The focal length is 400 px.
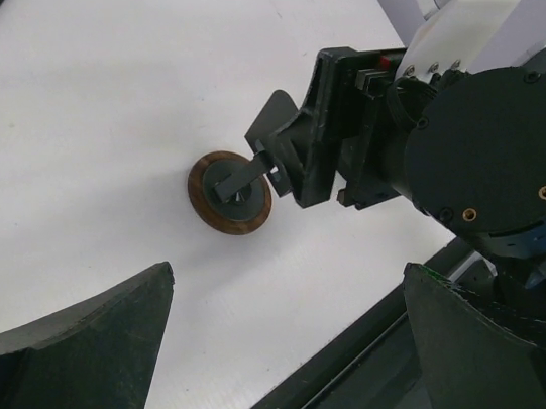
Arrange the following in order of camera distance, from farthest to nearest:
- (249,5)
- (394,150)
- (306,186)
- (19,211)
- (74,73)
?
(249,5) → (74,73) → (19,211) → (306,186) → (394,150)

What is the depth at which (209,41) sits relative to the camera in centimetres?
48.8

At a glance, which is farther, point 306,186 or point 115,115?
point 115,115

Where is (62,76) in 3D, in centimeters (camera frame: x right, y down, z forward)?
(-19.3, -11.7, 37.5)

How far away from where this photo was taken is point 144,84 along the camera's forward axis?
41.7cm

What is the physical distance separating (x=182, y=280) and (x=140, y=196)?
0.280 feet

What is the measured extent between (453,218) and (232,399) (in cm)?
27.3

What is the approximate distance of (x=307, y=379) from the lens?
0.38 m

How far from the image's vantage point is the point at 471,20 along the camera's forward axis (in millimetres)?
197

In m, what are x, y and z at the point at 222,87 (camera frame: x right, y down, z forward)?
(-0.058, -0.136, 0.470)

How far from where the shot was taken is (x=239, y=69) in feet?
1.63

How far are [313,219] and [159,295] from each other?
34.1 cm

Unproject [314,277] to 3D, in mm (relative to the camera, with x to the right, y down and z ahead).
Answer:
(46, 80, 433)

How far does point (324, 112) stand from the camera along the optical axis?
0.22 metres

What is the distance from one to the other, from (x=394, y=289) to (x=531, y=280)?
32.6cm

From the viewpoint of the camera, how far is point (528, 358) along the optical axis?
0.07 meters

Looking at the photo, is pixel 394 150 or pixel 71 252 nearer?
pixel 394 150

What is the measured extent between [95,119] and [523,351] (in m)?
0.39

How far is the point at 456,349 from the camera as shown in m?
0.10

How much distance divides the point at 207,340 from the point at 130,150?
18.9cm

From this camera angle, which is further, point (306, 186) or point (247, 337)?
point (247, 337)

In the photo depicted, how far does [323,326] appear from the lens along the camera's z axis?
16.30 inches

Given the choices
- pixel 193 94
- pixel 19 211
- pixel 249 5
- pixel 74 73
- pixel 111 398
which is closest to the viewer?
pixel 111 398
